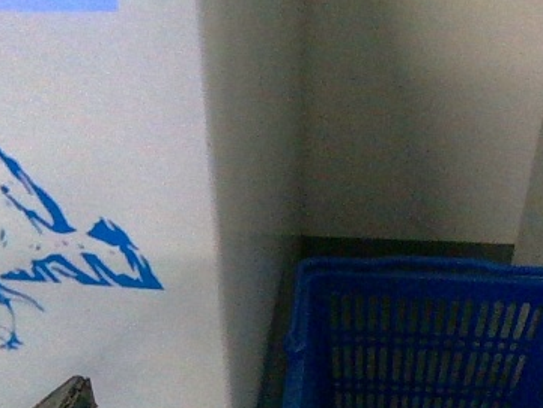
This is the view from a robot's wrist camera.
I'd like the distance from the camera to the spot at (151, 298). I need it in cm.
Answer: 37.7 cm
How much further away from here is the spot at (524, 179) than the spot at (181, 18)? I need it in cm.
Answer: 59.1 cm
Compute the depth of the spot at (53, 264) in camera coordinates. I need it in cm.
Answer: 36.9 cm
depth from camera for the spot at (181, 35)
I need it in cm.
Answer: 30.7 cm
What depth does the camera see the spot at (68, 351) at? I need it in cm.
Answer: 39.8 cm
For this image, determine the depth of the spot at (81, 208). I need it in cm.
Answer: 35.2 cm
